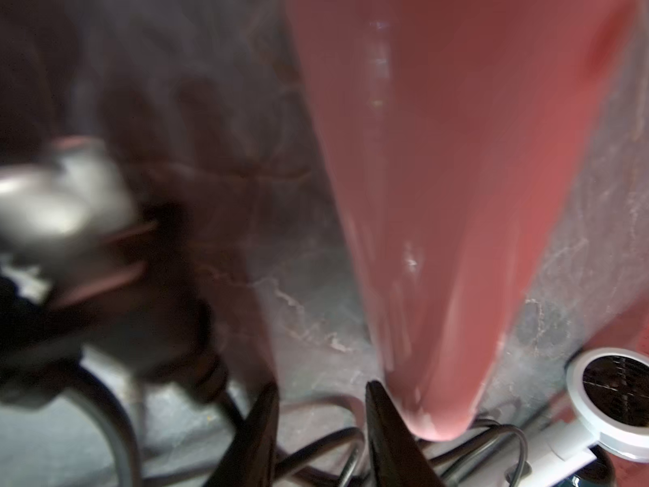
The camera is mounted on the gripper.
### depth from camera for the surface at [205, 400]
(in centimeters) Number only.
8.4

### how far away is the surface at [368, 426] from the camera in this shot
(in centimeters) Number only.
9.4

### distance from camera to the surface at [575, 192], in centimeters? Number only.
11.5

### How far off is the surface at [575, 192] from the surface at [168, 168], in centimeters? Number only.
14.9

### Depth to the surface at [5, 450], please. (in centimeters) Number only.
6.5

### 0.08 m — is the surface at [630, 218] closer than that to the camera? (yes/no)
No

